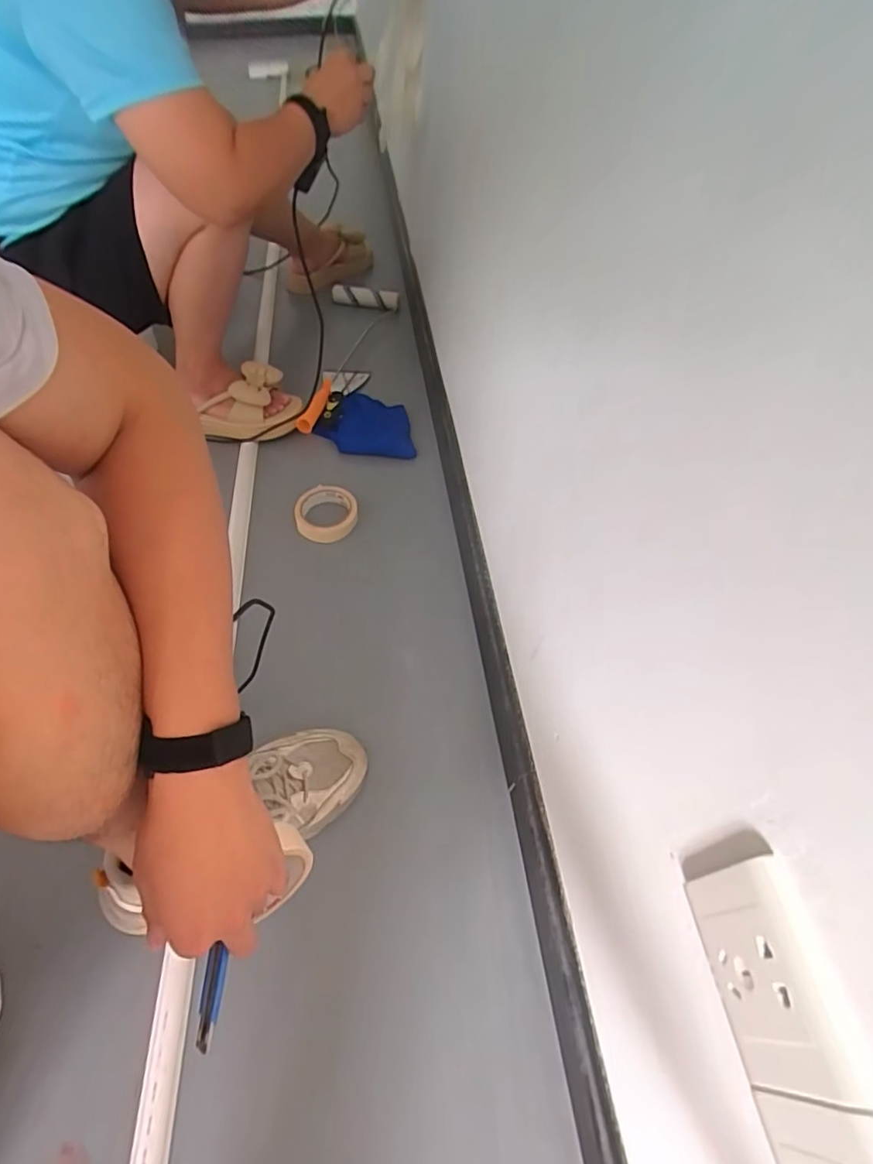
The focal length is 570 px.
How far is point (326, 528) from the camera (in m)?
0.887
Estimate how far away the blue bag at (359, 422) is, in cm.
103.6
